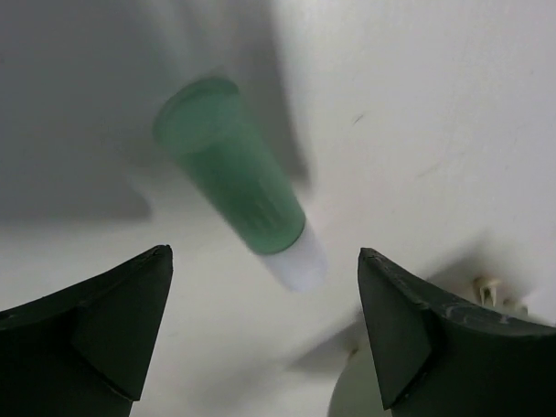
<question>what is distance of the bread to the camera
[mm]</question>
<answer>I can't find the bread in this picture.</answer>
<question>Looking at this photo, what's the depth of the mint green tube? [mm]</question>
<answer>From where the picture was taken, the mint green tube is about 139 millimeters away.</answer>
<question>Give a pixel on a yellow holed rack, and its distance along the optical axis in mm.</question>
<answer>There isn't a yellow holed rack in this view.</answer>
